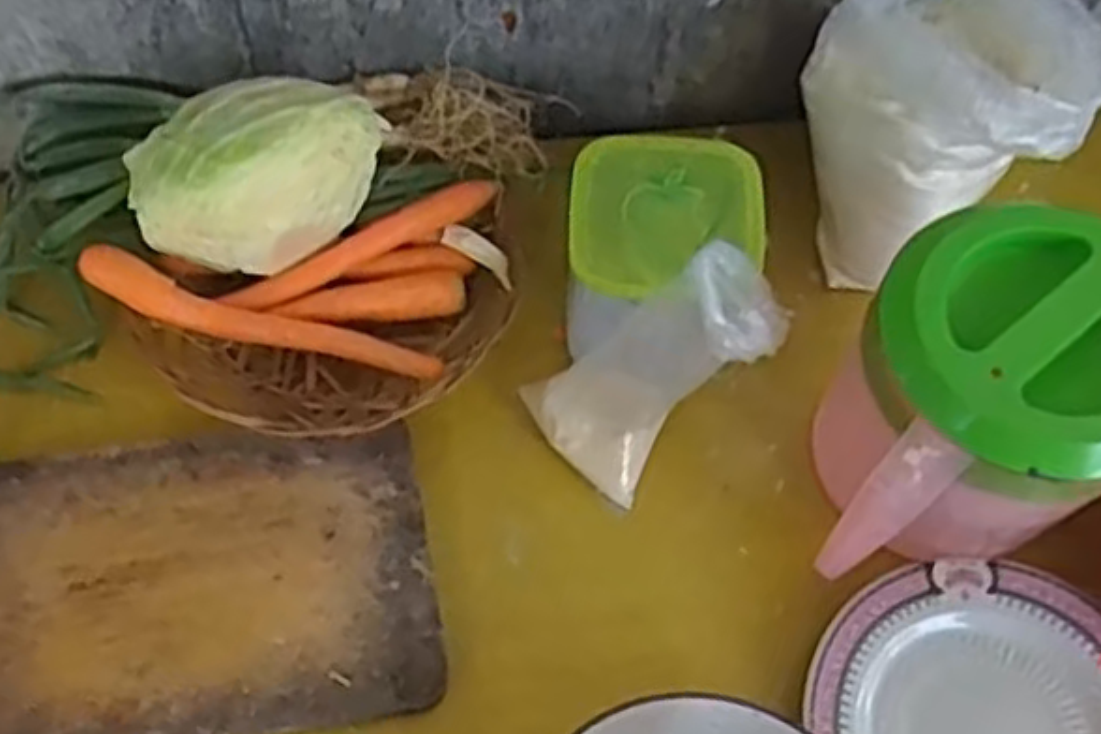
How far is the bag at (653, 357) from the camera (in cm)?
59.1
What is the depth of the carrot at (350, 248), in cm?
65.9
